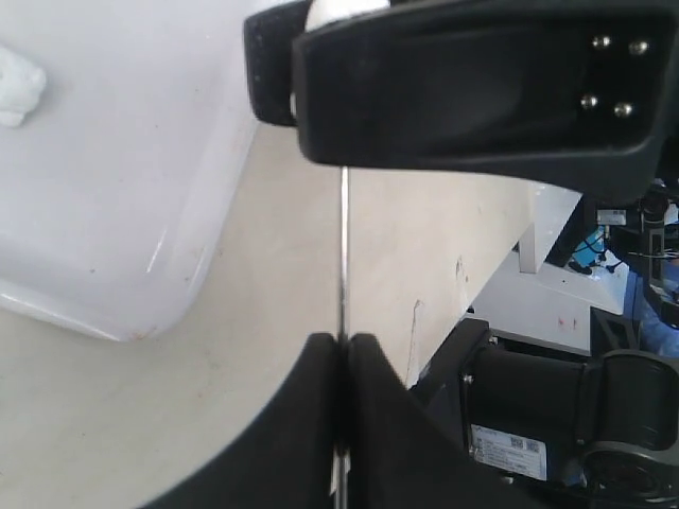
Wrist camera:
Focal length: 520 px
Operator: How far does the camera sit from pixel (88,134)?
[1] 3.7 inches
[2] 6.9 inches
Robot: [2] 6.9 inches
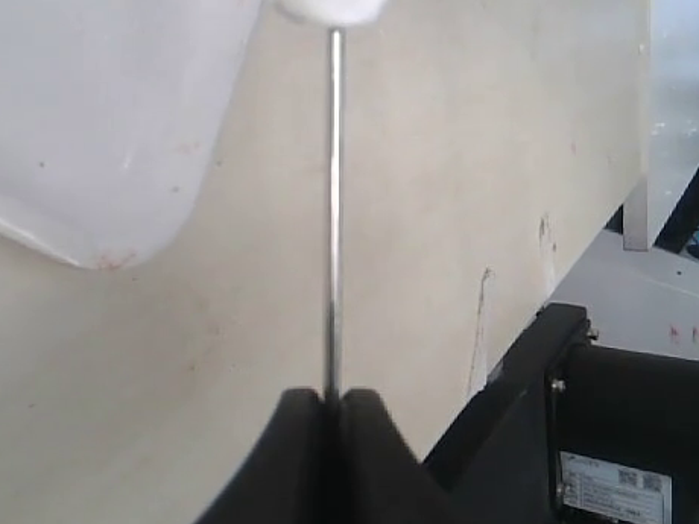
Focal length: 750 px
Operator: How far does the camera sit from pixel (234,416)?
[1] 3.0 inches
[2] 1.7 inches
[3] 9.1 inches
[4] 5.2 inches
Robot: [3] 9.1 inches
